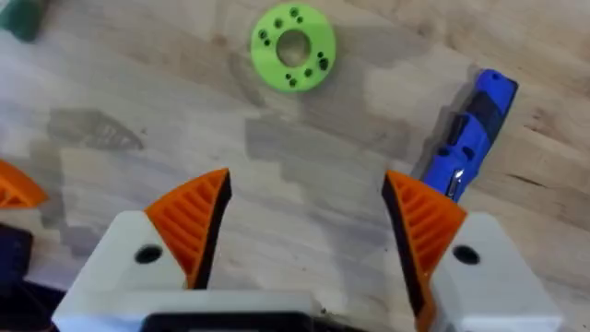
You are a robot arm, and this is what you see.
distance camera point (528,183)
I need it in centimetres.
Depth: 43.7 centimetres.
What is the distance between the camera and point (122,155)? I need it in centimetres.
Maybe 40.0 centimetres.
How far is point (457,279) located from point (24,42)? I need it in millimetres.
My estimate is 453 millimetres.
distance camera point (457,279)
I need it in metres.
Roughly 0.102 metres.
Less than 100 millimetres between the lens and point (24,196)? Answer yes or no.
no
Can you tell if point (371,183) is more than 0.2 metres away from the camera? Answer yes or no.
yes
